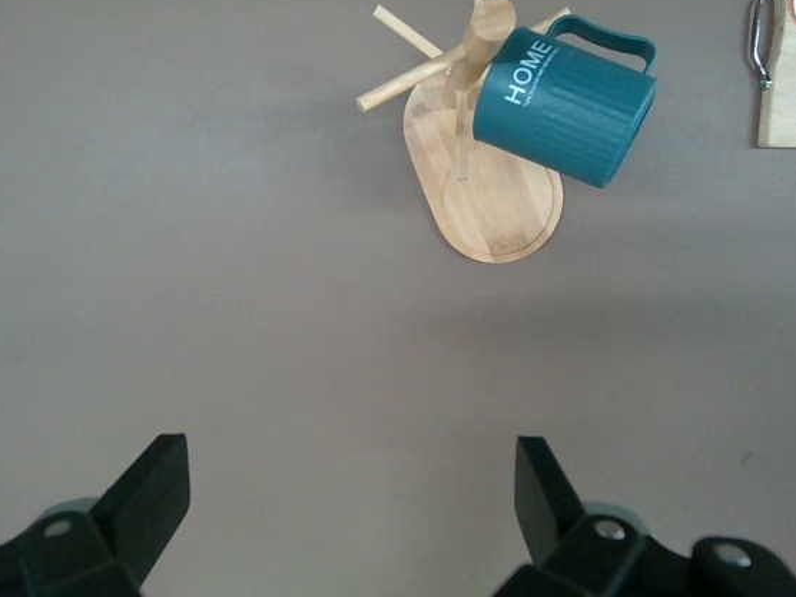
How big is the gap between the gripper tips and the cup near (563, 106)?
0.266 meters
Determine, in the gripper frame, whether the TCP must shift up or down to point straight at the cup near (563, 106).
up
